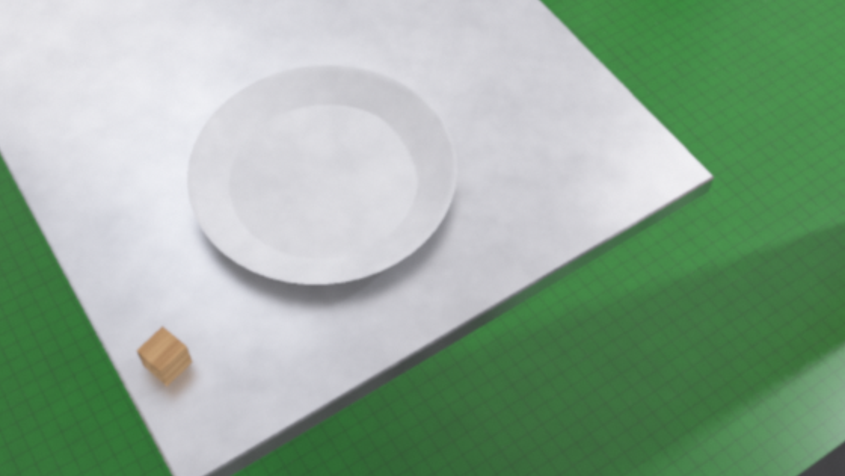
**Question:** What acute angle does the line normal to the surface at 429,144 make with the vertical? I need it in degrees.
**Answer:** Approx. 28°.

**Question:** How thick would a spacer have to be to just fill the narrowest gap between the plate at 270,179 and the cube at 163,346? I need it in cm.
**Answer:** Approx. 9.2 centimetres.

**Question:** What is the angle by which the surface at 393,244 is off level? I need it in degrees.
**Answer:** Approx. 27°.

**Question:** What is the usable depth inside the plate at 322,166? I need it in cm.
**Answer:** Approx. 1.9 centimetres.

